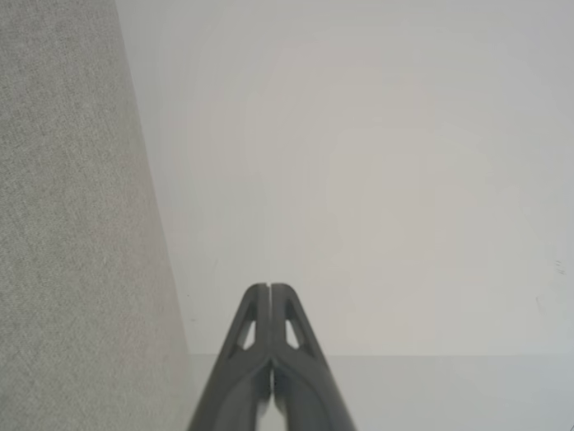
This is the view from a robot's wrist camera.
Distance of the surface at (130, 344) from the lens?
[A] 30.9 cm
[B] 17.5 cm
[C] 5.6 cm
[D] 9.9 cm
A
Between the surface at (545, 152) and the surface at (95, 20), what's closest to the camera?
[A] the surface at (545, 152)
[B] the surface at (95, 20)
B
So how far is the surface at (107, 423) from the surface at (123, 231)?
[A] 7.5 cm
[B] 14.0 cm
B
